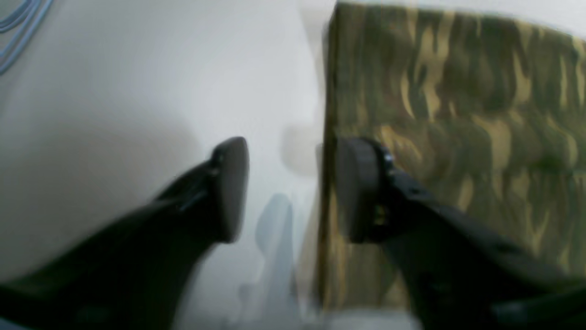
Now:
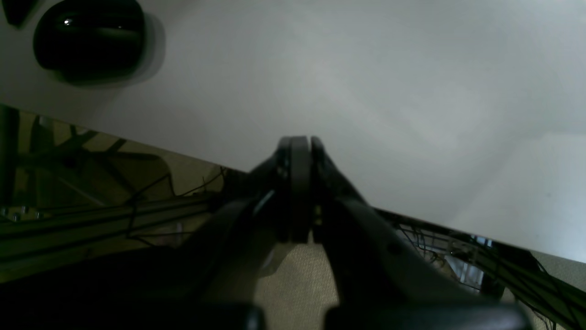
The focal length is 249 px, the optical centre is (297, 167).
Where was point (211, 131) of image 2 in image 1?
out of view
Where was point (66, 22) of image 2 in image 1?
out of view
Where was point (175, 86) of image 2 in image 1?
out of view
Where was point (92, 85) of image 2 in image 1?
out of view
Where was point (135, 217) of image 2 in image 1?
out of view
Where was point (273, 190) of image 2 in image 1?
on the gripper
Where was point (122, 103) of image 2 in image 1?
out of view
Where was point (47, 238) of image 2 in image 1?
out of view
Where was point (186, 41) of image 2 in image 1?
out of view
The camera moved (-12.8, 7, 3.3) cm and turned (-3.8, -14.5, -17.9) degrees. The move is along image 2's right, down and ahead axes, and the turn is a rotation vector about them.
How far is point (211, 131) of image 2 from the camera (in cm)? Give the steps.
Match in image 1: out of view, so can't triangulate
Depth by eye ≈ 21.1 cm
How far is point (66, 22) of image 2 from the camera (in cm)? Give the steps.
Match in image 1: out of view, so can't triangulate
Depth by eye ≈ 20.8 cm
